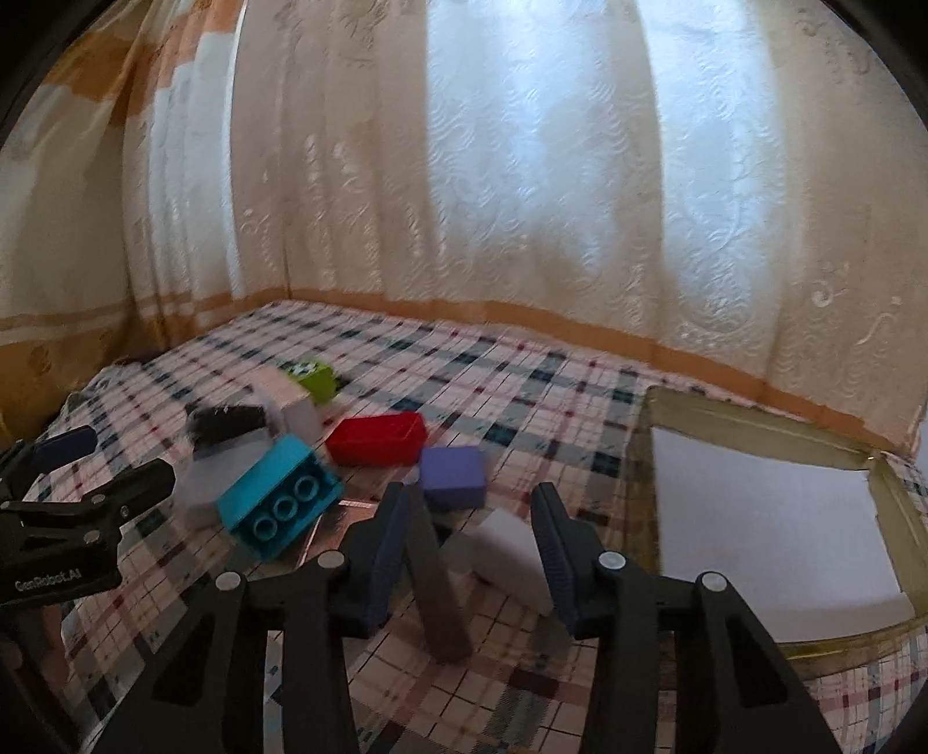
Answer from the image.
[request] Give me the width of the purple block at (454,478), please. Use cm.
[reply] About 4.0 cm
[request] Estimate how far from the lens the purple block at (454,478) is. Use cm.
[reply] About 20.4 cm
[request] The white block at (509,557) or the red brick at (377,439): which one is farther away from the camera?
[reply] The red brick
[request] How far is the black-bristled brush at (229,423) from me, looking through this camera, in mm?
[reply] About 212 mm
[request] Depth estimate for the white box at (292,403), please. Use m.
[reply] About 0.228 m
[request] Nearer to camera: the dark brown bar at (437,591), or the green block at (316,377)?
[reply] The dark brown bar
